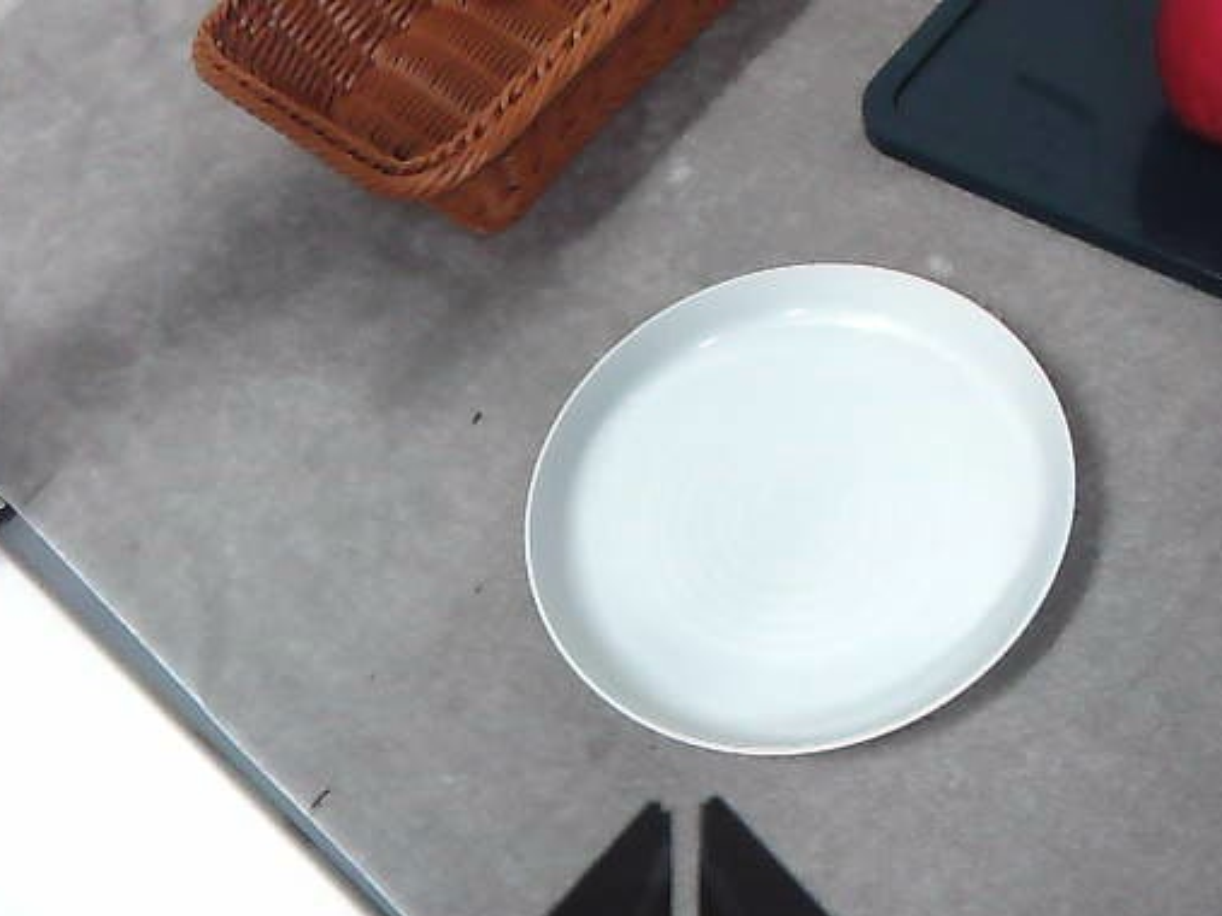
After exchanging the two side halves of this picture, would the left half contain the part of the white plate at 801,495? Yes
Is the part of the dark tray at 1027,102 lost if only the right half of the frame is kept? No
